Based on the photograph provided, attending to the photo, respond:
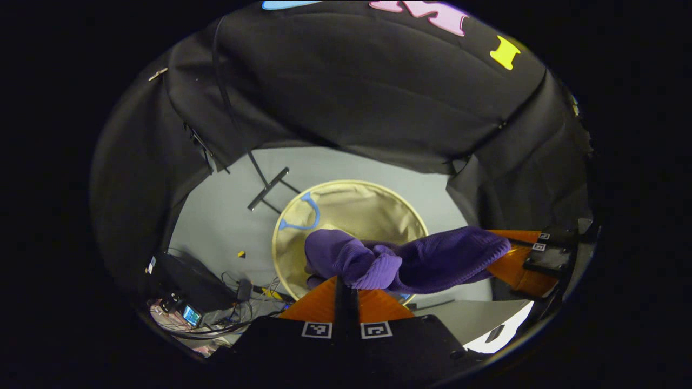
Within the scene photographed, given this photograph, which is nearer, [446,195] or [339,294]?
[339,294]

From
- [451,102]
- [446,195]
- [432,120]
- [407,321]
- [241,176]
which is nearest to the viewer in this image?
[407,321]

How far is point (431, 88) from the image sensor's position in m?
0.480

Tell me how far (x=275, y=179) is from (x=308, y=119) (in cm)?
36.7

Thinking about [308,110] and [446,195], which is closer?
[308,110]

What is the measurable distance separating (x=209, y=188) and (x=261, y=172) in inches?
12.50

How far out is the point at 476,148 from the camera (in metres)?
0.757

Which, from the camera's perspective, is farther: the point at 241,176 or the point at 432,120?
the point at 241,176

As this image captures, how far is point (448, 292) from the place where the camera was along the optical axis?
745mm

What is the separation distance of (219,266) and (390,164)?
1.080 metres

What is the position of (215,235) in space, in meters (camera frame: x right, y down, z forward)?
(-0.615, 0.191, 0.620)

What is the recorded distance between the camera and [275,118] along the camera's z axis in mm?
662

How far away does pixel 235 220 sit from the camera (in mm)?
684

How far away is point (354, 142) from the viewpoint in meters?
0.823

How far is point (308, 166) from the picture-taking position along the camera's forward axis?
2.900 feet

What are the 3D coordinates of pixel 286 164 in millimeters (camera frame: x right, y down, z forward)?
(-323, -211, 869)

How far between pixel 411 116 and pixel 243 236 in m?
0.960

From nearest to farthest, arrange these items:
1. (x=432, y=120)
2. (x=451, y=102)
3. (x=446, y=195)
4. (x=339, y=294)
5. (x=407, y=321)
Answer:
(x=407, y=321)
(x=339, y=294)
(x=451, y=102)
(x=432, y=120)
(x=446, y=195)

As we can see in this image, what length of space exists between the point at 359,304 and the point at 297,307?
3.9cm

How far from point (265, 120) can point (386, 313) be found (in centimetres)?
85.7

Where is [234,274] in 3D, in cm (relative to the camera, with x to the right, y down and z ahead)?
(-51.1, 38.6, 59.2)

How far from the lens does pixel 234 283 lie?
0.580 m

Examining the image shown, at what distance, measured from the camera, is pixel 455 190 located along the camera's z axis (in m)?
0.939
